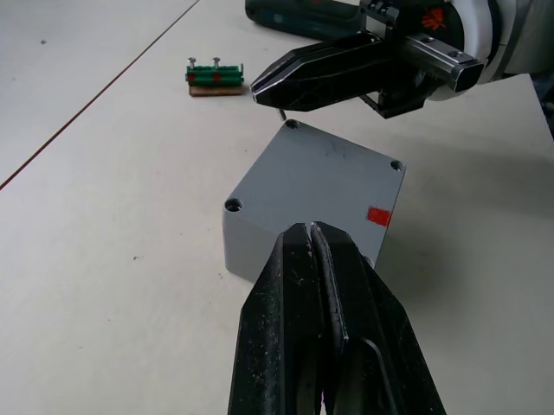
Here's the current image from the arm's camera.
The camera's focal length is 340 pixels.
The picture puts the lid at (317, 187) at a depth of 0.16 metres.
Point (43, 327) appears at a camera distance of 0.16 metres.
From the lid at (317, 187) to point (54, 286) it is 0.15 metres.
